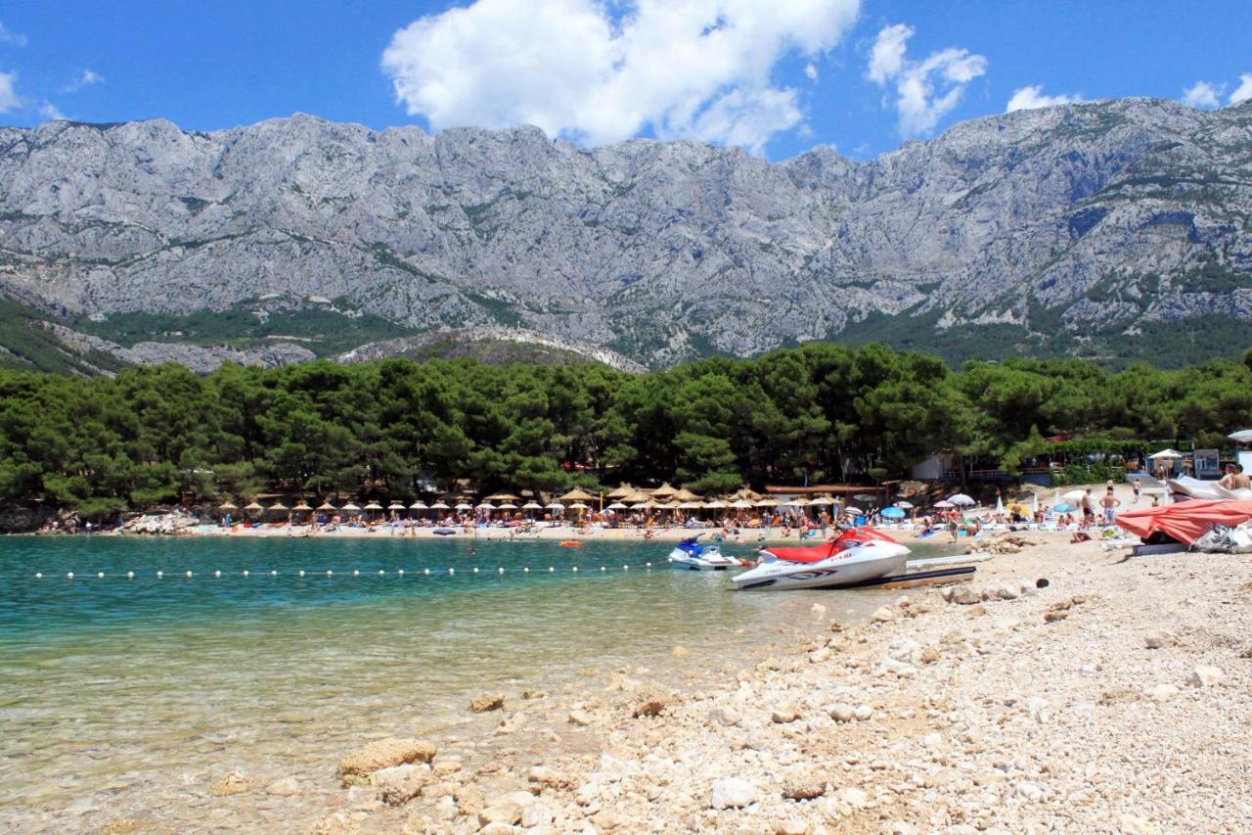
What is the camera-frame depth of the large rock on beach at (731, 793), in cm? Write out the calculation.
Edge pixels: (710, 793), (758, 793)
Real size across the view ≈ 35.5 cm
Size in the image = 758 - 710 = 48 px
Focal length ≈ 860 px
Depth = focal length × real size / size in the image = 860 × 35.5 / 48 = 636.0 cm
